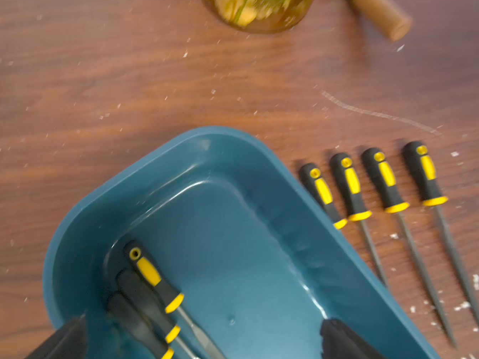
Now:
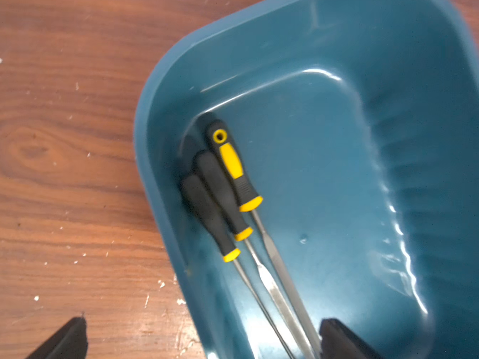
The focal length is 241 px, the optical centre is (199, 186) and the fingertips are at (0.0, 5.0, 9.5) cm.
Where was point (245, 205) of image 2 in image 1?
[170, 306]
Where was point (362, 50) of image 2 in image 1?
[224, 164]
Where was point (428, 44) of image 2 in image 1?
[257, 161]
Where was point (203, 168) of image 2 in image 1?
[124, 286]
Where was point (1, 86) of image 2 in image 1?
out of view
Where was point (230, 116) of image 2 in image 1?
[145, 232]
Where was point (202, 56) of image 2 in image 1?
[102, 205]
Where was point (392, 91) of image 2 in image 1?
[255, 185]
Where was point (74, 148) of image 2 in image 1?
[11, 297]
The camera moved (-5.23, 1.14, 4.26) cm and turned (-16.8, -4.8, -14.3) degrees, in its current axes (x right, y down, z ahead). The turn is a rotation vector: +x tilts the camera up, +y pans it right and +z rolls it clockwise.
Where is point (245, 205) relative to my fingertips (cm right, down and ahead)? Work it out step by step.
In image 1: (170, 306)
Lens distortion: small
With the camera's turn undone = (170, 306) rotated by (16.8, 4.8, 14.3) degrees = (174, 220)
Disparity in x = 174 - 245 = -71 px
Pixels from centre = 174 - 199 = -25 px
Depth = (focal length · move right - pixels from centre · move ahead) / disparity = (241 · (-5.23) - (-25) · 4.26) / (-71) = (-1260.43 - (-106.5)) / (-71) = -1153.93 / (-71) = 16.3 cm
Right of the camera = (x - centre x) · depth / focal length = (245 - 199) · 16.3 / 241 = 3.1 cm
Down from the camera = (y - centre y) · depth / focal length = (205 - 186) · 16.3 / 241 = 1.3 cm
Offset = (right, down, depth) - fingertips = (3.1, 1.3, 16.3) - (0.0, 5.0, 9.5) = (3.1, -3.7, 6.8) cm
Between the fingers? no
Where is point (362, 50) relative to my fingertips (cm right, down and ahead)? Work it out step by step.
In image 1: (224, 164)
Lens distortion: small
With the camera's turn undone = (224, 164) rotated by (16.8, 4.8, 14.3) degrees = (261, 99)
Disparity in x = 261 - 362 = -101 px
Pixels from centre = 261 - 199 = 62 px
Depth = (focal length · move right - pixels from centre · move ahead) / disparity = (241 · (-5.23) - 62 · 4.26) / (-101) = (-1260.43 - 264.12) / (-101) = -1524.55 / (-101) = 15.1 cm
Right of the camera ≈ 10.3 cm
Down from the camera ≈ -8.1 cm
Offset = (right, down, depth) - fingertips = (10.3, -8.1, 15.1) - (0.0, 5.0, 9.5) = (10.3, -13.1, 5.6) cm
Between the fingers? no
